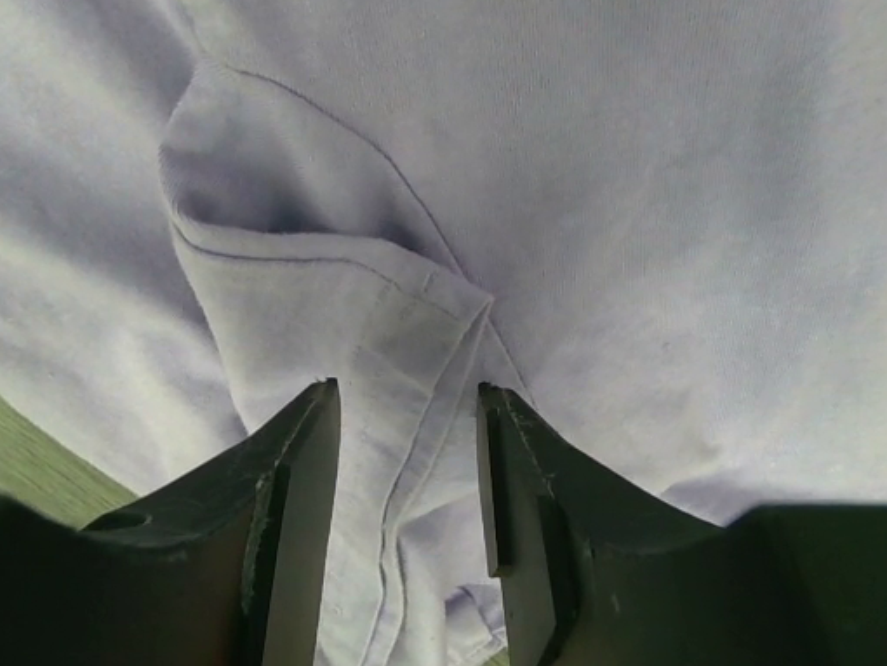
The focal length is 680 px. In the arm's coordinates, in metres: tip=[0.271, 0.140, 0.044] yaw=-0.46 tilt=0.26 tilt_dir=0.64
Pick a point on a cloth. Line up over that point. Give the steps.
Cloth: at (206, 157)
Where the gripper would land: (404, 360)
Gap right in the picture: about -0.038 m
Gap up in the picture: about 0.050 m
Picture right, in the arm's axes = (cos(yaw), sin(yaw)) = (cos(-0.46), sin(-0.46)) = (0.896, -0.444)
Picture up, in the arm's axes = (-sin(yaw), cos(yaw)) = (0.444, 0.896)
Move = gap right * picture right + gap up * picture up = -0.038 * (0.896, -0.444) + 0.050 * (0.444, 0.896) = (-0.012, 0.062) m
Target = tip + move = (0.271, 0.140) + (-0.012, 0.062) = (0.259, 0.202) m
Distance to move = sqrt((-0.012)^2 + 0.062^2) = 0.063 m
Lined up to begin with (within 0.02 m)? 0.063 >= 0.02, so no
